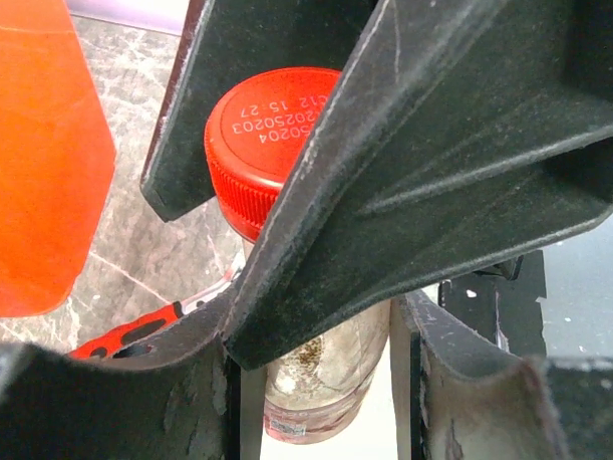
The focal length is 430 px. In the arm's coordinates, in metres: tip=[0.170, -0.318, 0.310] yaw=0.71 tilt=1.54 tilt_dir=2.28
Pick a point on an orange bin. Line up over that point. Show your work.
Orange bin: pixel (21, 149)
Spot straight below the gripper: (309, 440)
Offset right in the picture ≈ -0.233 m
Offset up in the picture ≈ 0.161 m
Picture right, in the arm's axes = (cos(yaw), sin(yaw)) = (cos(0.71), sin(0.71)) = (0.758, 0.652)
Picture up, in the arm's axes = (-sin(yaw), cos(yaw)) = (-0.652, 0.758)
Move = offset right × picture right + offset up × picture up = -0.233 × (0.758, 0.652) + 0.161 × (-0.652, 0.758) = (-0.282, -0.030) m
Goal = tip + move = (0.170, -0.318) + (-0.282, -0.030) = (-0.112, -0.348) m
Distance to move = √((-0.282)² + (-0.030)²) = 0.284 m
Lined up already (within 0.02 m)? 0.284 ≥ 0.02, so no
